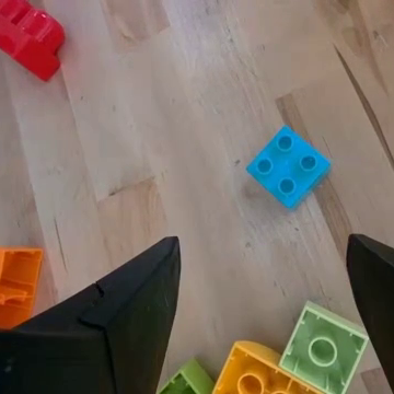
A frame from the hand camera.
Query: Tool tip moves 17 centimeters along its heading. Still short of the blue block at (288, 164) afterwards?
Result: no
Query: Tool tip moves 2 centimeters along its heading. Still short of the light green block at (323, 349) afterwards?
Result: yes
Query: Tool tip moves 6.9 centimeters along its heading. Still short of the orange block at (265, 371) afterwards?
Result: no
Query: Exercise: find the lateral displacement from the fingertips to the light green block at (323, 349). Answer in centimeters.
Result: right by 3.1 centimeters
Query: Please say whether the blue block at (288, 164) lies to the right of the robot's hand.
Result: yes
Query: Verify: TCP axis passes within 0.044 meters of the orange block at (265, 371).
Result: no
